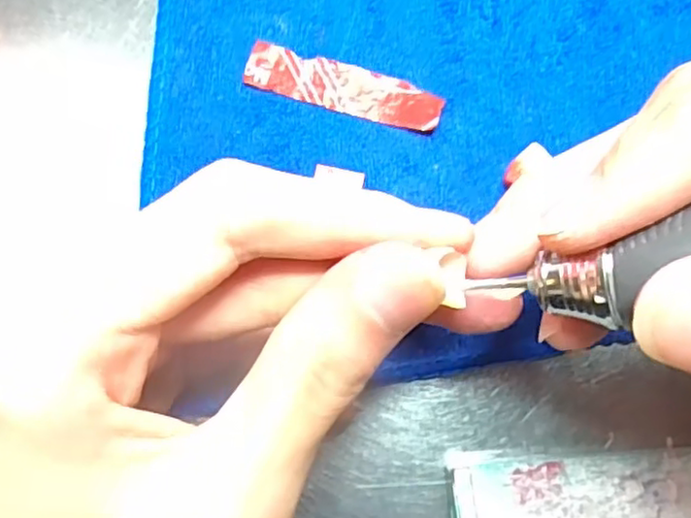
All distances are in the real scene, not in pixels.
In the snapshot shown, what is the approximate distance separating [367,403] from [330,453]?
17mm

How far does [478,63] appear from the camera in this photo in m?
0.197

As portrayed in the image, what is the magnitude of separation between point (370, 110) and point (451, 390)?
8.3cm

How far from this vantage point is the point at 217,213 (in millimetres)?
117

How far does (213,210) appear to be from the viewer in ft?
0.384

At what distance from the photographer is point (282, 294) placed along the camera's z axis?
133 mm

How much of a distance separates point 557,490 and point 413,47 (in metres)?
0.129

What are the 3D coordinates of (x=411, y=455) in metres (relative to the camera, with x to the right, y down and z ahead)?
(0.018, 0.053, 0.182)

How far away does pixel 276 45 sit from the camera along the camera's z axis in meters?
0.201

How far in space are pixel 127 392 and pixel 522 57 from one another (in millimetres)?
143

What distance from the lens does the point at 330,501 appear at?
7.00 inches

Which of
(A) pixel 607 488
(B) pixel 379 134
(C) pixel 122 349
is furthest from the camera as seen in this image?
(B) pixel 379 134

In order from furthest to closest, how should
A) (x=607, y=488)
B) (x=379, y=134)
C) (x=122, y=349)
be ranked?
(x=379, y=134) > (x=607, y=488) > (x=122, y=349)

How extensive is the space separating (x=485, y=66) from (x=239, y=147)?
76mm

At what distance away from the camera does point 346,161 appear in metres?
0.195

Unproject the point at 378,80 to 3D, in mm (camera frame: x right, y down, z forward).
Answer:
(10, -53, 198)

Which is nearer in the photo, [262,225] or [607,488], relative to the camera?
[262,225]

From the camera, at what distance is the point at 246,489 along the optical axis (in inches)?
4.63

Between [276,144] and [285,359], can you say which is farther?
[276,144]

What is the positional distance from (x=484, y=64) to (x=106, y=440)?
0.474 ft

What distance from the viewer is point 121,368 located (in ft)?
0.386

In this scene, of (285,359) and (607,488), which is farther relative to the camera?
(607,488)

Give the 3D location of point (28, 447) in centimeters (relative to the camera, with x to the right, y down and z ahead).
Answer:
(-5.2, 3.1, 11.1)
